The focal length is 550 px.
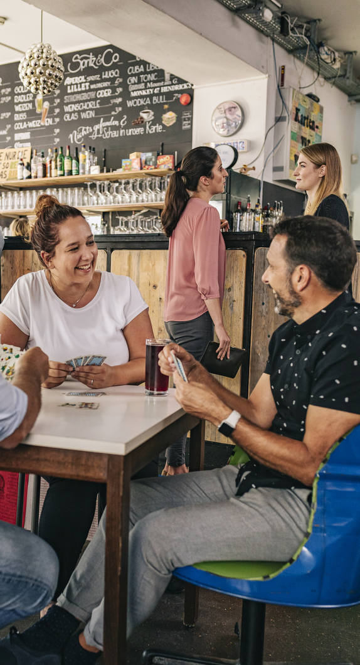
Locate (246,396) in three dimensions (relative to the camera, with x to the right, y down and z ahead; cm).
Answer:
(42, 41, 348)

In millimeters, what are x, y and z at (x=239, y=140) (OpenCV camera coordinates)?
(589, -1912, 5461)

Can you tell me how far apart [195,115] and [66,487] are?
493 cm

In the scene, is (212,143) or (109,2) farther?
(212,143)

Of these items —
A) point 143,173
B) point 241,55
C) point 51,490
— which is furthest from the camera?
point 143,173

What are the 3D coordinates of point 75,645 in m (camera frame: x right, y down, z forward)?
(-0.25, 0.75, 1.32)

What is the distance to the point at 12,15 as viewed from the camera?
5719 mm

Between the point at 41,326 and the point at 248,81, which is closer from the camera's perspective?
the point at 41,326

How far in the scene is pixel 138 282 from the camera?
3.84 meters

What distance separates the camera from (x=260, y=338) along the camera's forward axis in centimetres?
340

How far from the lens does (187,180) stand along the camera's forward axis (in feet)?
9.89

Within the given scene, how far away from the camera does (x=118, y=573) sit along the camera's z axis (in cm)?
114

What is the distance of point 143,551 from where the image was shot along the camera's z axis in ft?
4.13

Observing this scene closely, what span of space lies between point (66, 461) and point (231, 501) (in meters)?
0.43

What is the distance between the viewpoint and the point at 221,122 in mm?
5543

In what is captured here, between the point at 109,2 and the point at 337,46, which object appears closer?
the point at 109,2

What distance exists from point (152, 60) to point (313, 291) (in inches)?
175

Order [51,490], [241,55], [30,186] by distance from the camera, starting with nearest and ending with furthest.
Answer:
[51,490] < [241,55] < [30,186]

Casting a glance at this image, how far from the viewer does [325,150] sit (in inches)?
111

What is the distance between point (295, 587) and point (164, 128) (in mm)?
5655

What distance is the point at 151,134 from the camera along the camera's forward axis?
20.3 feet

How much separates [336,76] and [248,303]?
446 cm

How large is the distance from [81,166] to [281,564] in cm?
603
